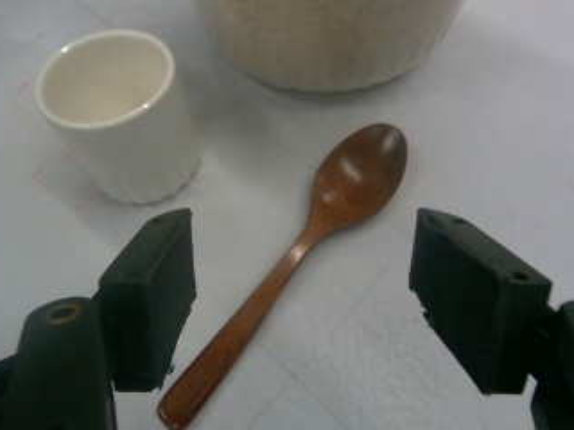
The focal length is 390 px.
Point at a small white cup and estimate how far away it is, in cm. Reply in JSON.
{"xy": [112, 103], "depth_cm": 21.6}
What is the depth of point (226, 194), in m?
0.222
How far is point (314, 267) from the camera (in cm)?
19.9
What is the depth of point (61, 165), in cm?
23.8
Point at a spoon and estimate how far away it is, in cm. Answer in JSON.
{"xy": [359, 174], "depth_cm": 20.6}
